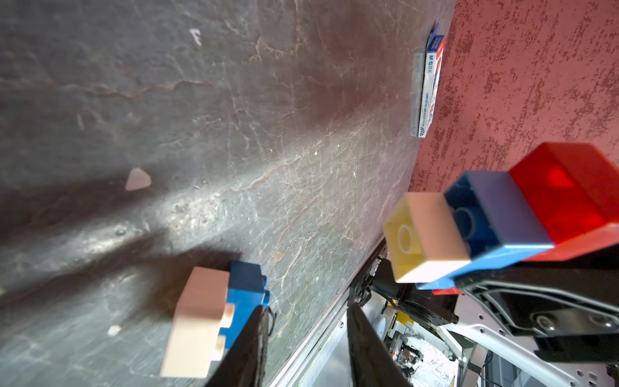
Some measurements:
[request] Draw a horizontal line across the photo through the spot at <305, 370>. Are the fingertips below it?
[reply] No.
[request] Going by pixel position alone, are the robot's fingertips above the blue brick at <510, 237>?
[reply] No.
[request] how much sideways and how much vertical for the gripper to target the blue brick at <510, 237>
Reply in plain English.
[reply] To face the blue brick at <510, 237> head-on, the hand should translate 7.2 centimetres to the right and 4.0 centimetres up.
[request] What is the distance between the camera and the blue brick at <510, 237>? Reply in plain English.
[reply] The blue brick at <510, 237> lies at roughly 7.7 centimetres from the camera.
